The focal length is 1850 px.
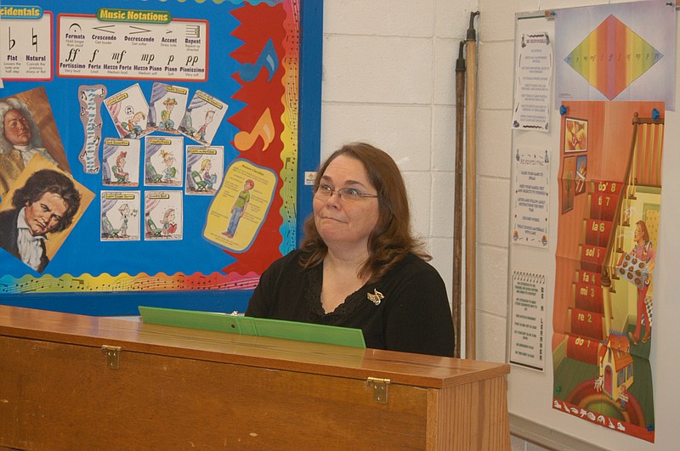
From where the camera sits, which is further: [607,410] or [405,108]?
[405,108]

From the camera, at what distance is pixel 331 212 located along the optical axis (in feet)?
14.0

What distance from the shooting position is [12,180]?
562 cm

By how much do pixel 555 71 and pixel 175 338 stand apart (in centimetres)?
247

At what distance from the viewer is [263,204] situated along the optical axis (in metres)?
6.17

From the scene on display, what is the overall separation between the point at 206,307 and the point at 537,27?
143 cm

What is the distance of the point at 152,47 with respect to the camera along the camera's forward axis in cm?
584

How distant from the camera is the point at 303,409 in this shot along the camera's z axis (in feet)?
9.48

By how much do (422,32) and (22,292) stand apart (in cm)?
170

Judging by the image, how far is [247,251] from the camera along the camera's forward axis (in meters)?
6.16

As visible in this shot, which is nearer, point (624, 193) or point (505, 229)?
point (624, 193)

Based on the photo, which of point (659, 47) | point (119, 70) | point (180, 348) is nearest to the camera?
point (180, 348)

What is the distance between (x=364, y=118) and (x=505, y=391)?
11.3 ft

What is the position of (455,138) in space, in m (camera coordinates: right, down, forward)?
(0.41, -0.31, 6.52)

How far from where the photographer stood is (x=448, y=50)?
6473mm

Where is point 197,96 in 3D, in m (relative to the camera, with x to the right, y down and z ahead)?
(-0.46, -0.42, 5.98)

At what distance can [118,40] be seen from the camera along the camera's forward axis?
5.77 metres

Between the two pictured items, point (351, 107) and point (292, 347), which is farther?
point (351, 107)

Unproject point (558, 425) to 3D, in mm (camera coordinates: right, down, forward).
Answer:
(654, 597, 5512)

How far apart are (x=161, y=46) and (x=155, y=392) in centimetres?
284

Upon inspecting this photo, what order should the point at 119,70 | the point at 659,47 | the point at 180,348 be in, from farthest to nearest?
the point at 119,70 → the point at 659,47 → the point at 180,348

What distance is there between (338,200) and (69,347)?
111 centimetres

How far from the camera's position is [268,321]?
329 cm
